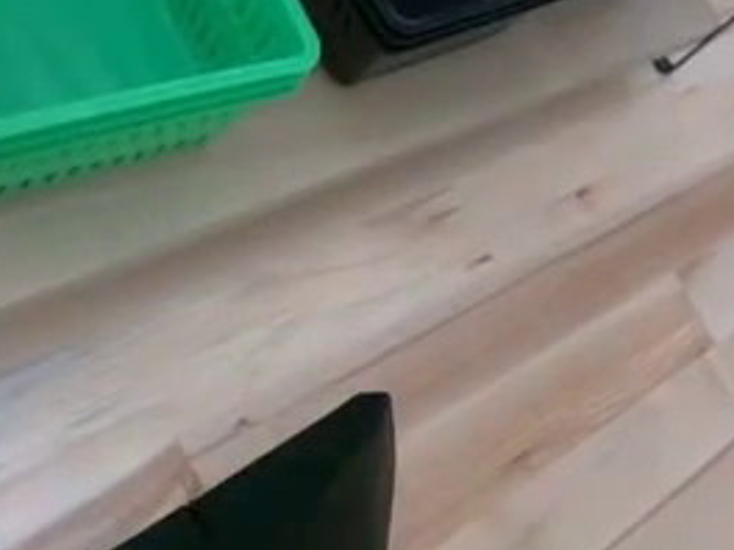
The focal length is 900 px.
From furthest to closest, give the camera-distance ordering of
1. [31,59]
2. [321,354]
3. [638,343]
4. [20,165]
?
[638,343], [321,354], [31,59], [20,165]

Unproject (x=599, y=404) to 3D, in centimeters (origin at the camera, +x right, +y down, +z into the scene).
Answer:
(11.0, 6.1, 41.4)

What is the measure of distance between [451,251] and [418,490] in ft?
0.361

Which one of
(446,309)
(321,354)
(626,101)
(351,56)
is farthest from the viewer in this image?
(626,101)

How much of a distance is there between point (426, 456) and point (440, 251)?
0.308 ft

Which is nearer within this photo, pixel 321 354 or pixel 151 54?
pixel 151 54

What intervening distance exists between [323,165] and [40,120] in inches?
5.07

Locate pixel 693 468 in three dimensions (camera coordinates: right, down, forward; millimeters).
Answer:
(160, 95, 423)

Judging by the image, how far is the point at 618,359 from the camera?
0.428 m

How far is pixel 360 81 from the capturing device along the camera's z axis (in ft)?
1.163

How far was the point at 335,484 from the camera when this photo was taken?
8.1cm

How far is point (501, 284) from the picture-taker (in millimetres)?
416

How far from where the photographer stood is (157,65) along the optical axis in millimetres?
317

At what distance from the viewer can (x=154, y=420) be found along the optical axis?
33.6 cm

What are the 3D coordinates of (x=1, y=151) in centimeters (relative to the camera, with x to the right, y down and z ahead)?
(-8.9, -3.1, 24.0)

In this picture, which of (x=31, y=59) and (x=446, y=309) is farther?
(x=446, y=309)

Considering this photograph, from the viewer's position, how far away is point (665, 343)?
44.4 centimetres

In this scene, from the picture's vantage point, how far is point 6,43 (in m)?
0.309

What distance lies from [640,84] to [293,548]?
1.578ft

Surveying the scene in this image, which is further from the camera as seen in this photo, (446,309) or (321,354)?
(446,309)

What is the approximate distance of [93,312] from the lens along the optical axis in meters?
0.342

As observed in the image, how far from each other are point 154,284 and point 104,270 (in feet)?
0.155

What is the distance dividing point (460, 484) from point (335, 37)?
0.185 m
